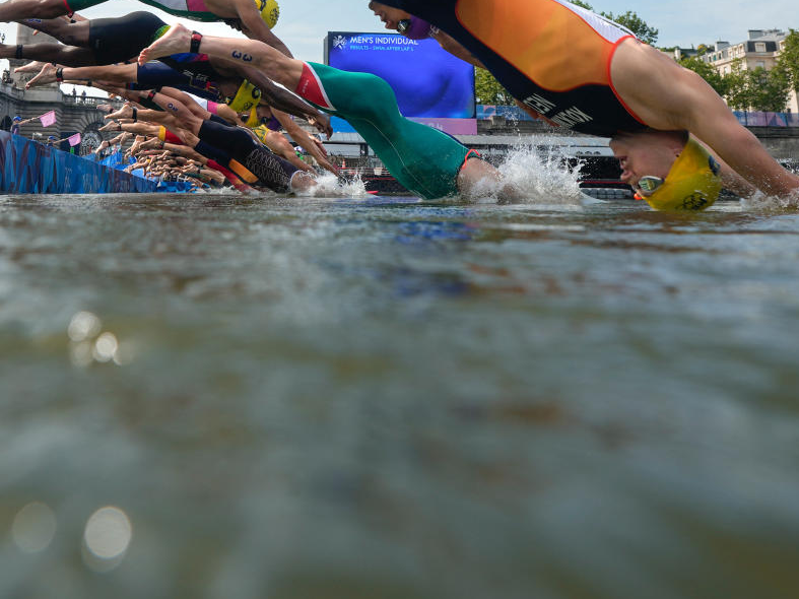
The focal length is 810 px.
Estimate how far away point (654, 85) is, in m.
1.732
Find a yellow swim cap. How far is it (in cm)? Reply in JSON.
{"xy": [687, 181], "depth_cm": 184.1}
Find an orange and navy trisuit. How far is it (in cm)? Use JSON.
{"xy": [476, 8], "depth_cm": 176.8}
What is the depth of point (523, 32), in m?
1.783
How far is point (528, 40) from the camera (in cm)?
179.0
